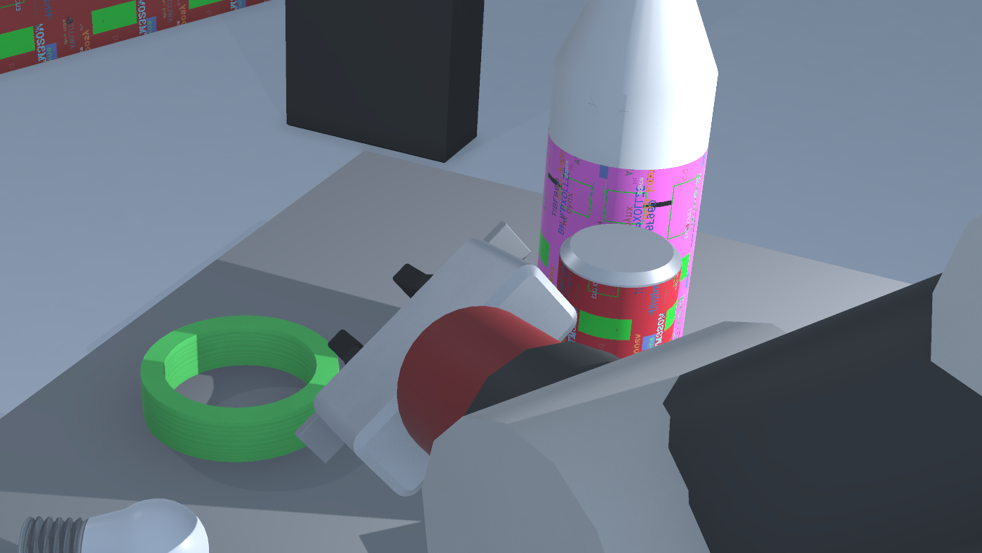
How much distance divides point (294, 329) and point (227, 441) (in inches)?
3.52

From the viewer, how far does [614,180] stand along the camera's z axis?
0.69 metres

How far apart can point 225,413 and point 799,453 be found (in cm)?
39.5

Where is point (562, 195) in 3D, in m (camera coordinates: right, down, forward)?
(0.034, -0.038, 0.707)

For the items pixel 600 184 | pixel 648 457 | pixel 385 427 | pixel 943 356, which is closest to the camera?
pixel 943 356

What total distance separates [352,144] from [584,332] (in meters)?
2.35

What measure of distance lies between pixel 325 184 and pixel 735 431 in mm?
637

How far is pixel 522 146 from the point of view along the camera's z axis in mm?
2990

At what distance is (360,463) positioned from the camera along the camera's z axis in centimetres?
73.0

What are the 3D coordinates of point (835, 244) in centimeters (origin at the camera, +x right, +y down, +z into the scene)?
(61.5, -5.7, 269.1)

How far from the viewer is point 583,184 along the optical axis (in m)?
0.69

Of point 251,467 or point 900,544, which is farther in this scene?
point 251,467

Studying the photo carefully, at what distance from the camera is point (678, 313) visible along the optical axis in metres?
0.74

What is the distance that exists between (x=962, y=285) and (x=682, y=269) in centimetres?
37.8

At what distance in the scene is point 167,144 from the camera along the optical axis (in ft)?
9.52

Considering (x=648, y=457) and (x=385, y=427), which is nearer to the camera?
(x=648, y=457)

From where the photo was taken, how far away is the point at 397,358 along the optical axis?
598 millimetres

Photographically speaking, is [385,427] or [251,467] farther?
[251,467]

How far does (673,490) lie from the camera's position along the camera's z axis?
0.40 m

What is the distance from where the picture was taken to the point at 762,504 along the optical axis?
0.39 metres

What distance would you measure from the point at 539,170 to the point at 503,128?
20.9cm

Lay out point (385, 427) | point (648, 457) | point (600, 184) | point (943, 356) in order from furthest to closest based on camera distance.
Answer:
1. point (600, 184)
2. point (385, 427)
3. point (648, 457)
4. point (943, 356)

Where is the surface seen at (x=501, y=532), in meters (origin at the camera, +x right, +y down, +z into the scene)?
(0.003, 0.072, 0.422)
